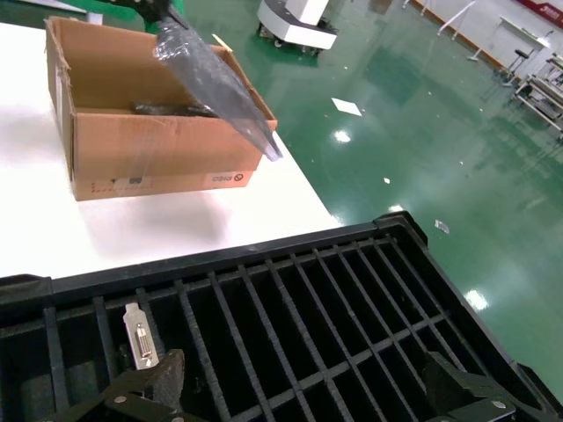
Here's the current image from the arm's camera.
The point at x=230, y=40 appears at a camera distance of 9.3ft.
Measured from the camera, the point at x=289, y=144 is 7.1ft away.
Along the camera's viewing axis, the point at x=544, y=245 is 8.9ft out.
